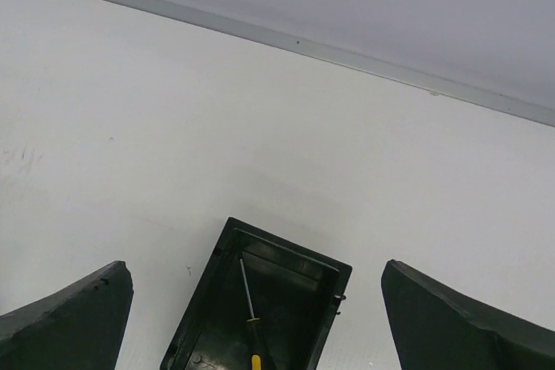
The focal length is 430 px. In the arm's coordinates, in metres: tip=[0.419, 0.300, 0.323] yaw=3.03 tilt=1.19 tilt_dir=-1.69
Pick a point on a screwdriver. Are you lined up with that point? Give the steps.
Screwdriver: at (258, 349)
Going straight down, the gripper lands at: (253, 325)
Error right in the image ≈ 0.005 m
Error up in the image ≈ -0.023 m
Image right, in the arm's axes = (cos(yaw), sin(yaw)) = (cos(3.03), sin(3.03)) = (-0.994, 0.111)
Image up, in the arm's axes = (-sin(yaw), cos(yaw)) = (-0.111, -0.994)
Move = error right × image right + error up × image up = 0.005 × (-0.994, 0.111) + (-0.023) × (-0.111, -0.994) = (-0.002, 0.023) m
Goal = tip + move = (0.419, 0.300) + (-0.002, 0.023) = (0.417, 0.323) m
Distance to move = √((-0.002)² + 0.023²) = 0.023 m
Lined up (within 0.02 m)? 0.023 ≥ 0.02, so no
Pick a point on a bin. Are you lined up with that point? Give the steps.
Bin: at (194, 309)
Going straight down, the gripper lands at: (253, 325)
Error right in the image ≈ -0.050 m
Error up in the image ≈ 0.009 m
Image right, in the arm's axes = (cos(yaw), sin(yaw)) = (cos(3.03), sin(3.03)) = (-0.994, 0.111)
Image up, in the arm's axes = (-sin(yaw), cos(yaw)) = (-0.111, -0.994)
Move = error right × image right + error up × image up = -0.050 × (-0.994, 0.111) + 0.009 × (-0.111, -0.994) = (0.049, -0.014) m
Goal = tip + move = (0.419, 0.300) + (0.049, -0.014) = (0.468, 0.286) m
Distance to move = √(0.049² + (-0.014)²) = 0.051 m
Lined up (within 0.02 m)? 0.051 ≥ 0.02, so no
